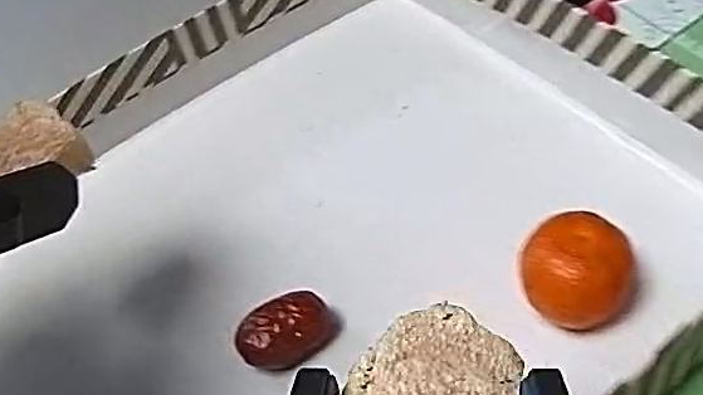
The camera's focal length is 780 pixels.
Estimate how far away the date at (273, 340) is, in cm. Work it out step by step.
Real span: about 2.9 cm
Edges: (245, 361), (325, 302)
Apparent span = sqrt((325 - 245)^2 + (361 - 302)^2) = 99 px
Depth = focal length * real span / apparent span = 780 * 2.9 / 99 = 22.8 cm
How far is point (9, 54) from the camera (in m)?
2.096
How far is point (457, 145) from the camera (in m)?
0.278
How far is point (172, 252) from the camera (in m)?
0.263
